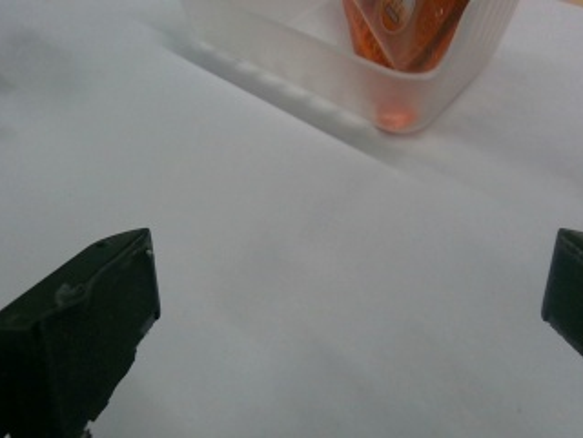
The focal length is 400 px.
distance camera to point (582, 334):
7.2 centimetres
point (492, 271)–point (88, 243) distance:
21.8 centimetres
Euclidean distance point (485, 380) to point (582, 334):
10.6 centimetres
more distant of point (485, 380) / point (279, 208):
point (279, 208)
